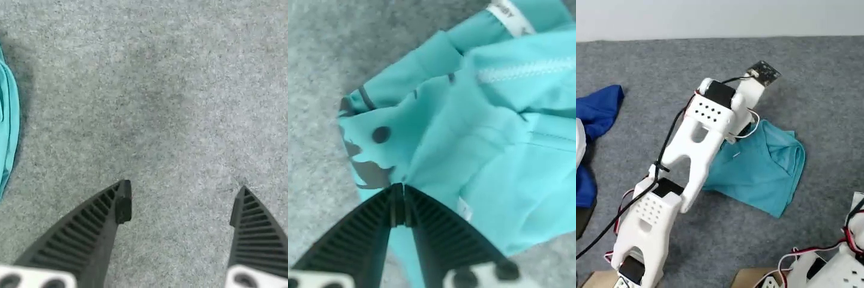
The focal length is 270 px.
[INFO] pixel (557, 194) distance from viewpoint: 17 centimetres
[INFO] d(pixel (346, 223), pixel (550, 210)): 13 centimetres
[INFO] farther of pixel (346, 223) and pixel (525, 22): pixel (525, 22)
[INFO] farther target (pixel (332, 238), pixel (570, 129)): pixel (570, 129)
